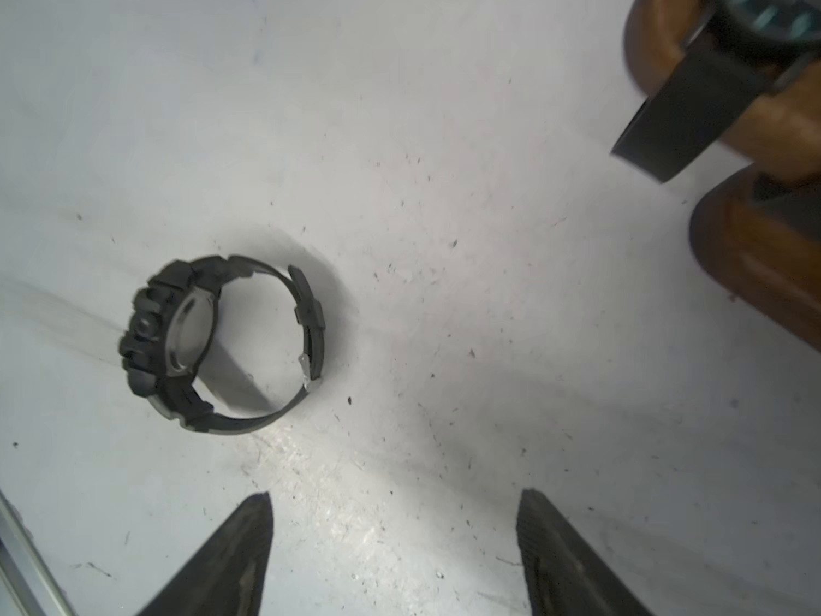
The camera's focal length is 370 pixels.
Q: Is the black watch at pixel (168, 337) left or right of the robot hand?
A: left
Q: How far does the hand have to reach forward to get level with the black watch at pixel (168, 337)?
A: 2.7 in
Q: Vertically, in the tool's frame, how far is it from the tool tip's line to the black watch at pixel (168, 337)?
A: 0.3 in up
